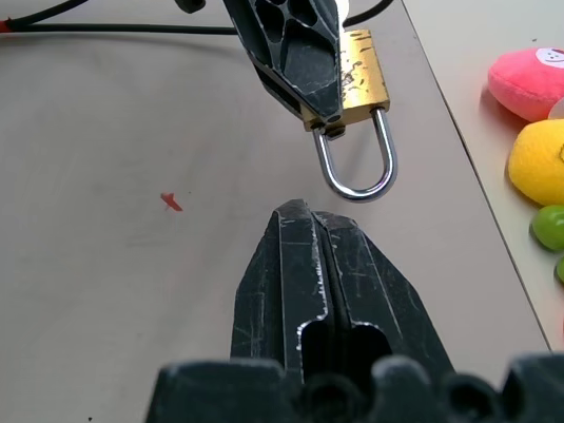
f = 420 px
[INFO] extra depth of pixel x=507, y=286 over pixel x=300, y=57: 14.9 cm.
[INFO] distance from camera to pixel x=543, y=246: 27.8 cm.
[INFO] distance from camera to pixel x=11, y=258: 21.0 cm.
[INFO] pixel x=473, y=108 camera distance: 33.1 cm.
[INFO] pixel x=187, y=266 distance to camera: 22.7 cm.
